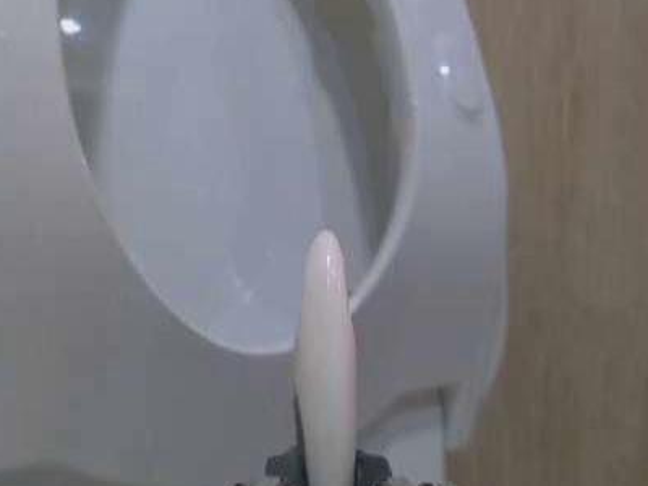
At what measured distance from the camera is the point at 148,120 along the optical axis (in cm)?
33.9

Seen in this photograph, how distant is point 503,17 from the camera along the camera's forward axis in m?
0.756

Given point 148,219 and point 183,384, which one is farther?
point 148,219

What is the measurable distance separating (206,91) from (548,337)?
0.505m

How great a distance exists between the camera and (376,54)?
0.381m

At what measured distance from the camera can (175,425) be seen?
26.8 cm

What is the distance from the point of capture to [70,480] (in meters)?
0.253

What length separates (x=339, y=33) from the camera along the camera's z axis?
1.334 feet

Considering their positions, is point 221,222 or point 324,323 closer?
point 324,323

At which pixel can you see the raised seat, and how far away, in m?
[26,332], 0.224 m

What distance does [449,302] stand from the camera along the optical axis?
352 mm

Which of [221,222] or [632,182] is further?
[632,182]

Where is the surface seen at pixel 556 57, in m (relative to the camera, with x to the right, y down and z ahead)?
(0.289, -0.173, 0.686)

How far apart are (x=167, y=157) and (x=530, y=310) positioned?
0.524 meters

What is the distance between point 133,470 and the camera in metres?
0.265

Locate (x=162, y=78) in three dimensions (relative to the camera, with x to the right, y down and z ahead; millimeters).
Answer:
(-107, -80, 349)

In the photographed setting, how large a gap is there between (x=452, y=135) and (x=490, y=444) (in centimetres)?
48.9

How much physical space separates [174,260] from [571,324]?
514 mm
